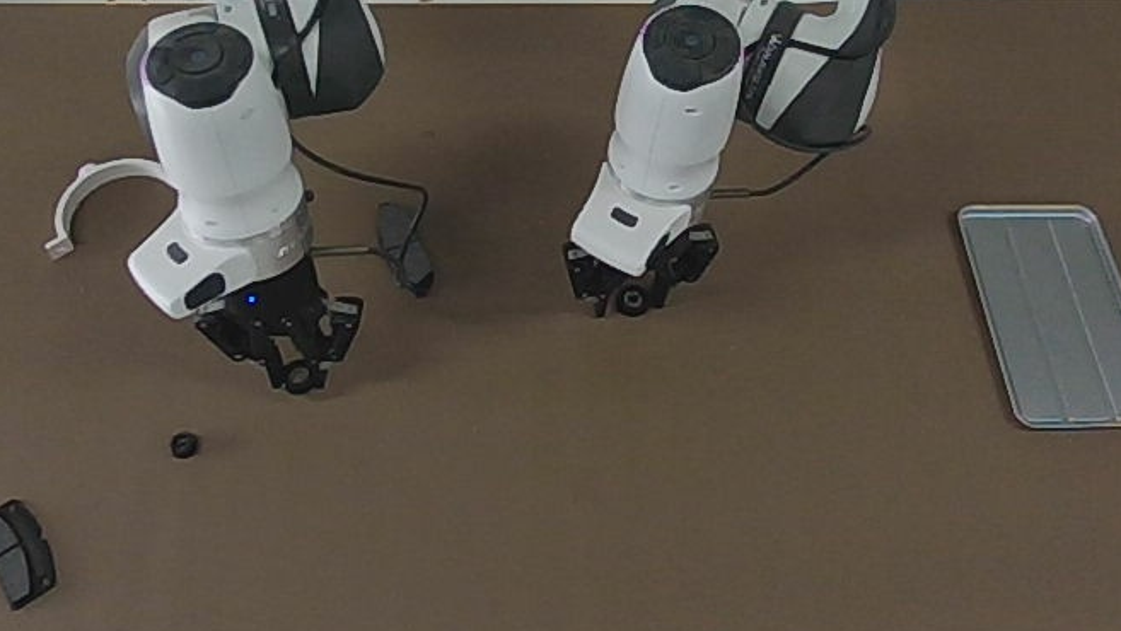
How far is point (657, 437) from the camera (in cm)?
92.3
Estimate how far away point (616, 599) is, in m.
0.841
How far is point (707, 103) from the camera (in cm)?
72.5
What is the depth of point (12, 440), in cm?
90.9
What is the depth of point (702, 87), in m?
0.718
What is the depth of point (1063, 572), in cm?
86.1
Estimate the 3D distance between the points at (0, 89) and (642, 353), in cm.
75.7
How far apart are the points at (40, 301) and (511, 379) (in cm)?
45.5
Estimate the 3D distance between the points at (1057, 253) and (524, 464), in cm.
56.9
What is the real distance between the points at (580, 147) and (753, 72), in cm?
34.7
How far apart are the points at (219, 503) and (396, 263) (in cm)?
26.9
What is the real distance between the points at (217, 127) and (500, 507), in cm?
41.1
